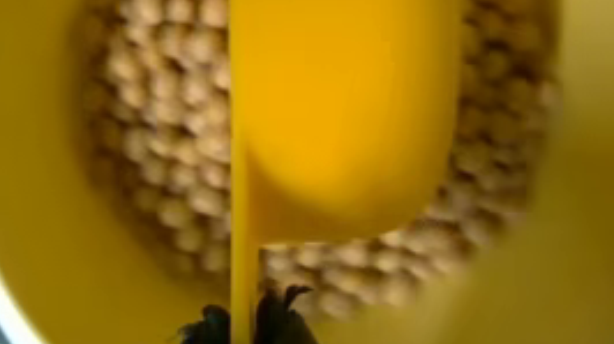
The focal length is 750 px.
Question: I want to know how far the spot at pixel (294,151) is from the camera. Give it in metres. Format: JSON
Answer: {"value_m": 0.095}

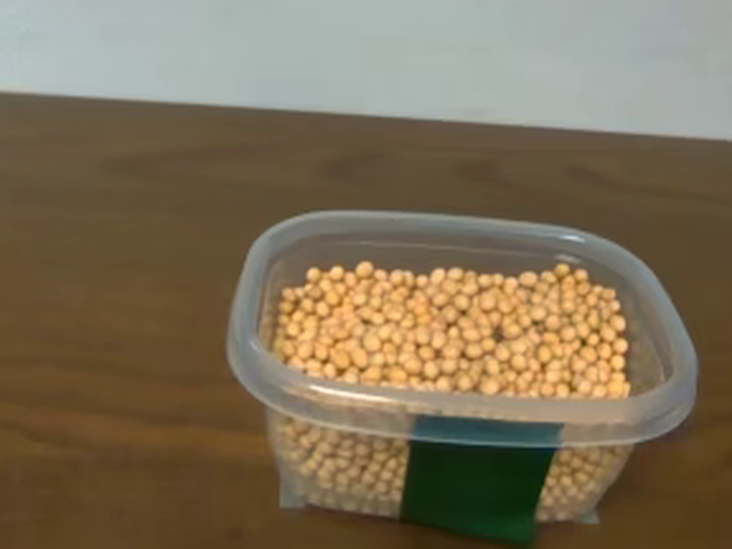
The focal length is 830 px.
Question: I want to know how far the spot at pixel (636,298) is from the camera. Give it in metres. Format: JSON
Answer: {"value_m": 0.318}

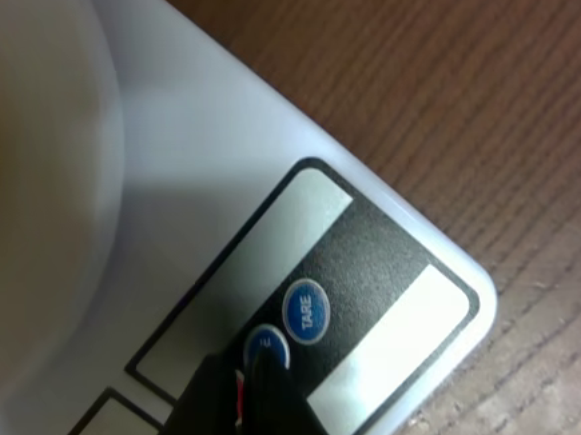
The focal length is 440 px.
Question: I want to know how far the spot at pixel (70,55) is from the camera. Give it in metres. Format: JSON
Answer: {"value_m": 0.083}

